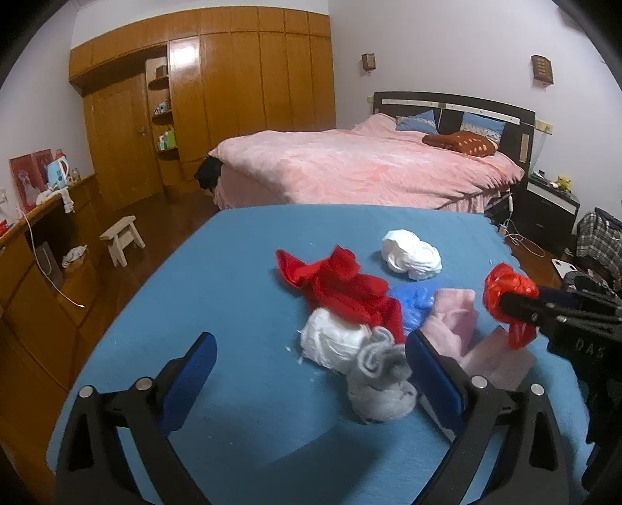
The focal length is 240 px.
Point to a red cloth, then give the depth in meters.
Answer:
[342,288], 0.182 meters

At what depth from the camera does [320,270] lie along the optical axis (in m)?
0.22

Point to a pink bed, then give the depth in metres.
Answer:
[366,171], 0.645 metres

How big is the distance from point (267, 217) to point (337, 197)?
0.19 metres

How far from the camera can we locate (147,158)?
243.4cm

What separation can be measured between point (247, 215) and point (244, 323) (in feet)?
0.93

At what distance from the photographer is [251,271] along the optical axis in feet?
1.01

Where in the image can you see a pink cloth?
(455, 323)

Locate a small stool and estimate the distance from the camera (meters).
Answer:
(121, 237), 1.272 meters

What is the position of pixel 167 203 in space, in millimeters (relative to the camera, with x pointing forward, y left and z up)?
(2331, 1662, 713)

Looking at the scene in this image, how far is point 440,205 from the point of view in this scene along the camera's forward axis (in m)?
0.72

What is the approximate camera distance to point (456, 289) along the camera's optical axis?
167mm

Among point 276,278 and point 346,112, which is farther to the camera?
point 346,112

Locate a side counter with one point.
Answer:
(31, 249)

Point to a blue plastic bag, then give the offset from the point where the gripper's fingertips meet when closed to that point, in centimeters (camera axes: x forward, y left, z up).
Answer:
(412, 303), offset (6.7, -9.1, 0.0)

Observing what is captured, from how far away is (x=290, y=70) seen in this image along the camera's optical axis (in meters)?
2.40

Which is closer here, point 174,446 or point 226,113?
point 174,446

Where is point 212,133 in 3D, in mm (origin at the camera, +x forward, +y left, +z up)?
(2379, 1194, 1582)

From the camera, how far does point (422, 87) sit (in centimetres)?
177.8

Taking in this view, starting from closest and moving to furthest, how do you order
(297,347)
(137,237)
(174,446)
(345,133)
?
(174,446), (297,347), (137,237), (345,133)

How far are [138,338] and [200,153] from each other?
2874 millimetres

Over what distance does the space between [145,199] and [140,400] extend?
356.6 cm

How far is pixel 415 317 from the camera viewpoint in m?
0.18
